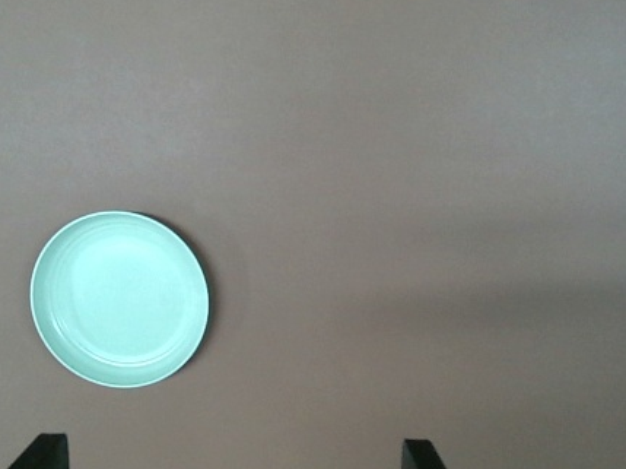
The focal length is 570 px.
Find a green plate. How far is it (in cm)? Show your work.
Pixel: (123, 297)
Edges: (29, 299), (209, 299)
Span in the image = 209 − 29 = 180 px
Actual span ≈ 20.0 cm
Distance from the camera = focal length × actual span / span in the image = 570 × 20.0 / 180 = 63.3 cm
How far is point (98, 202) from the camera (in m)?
0.630
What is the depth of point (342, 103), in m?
0.602
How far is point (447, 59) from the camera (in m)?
0.591
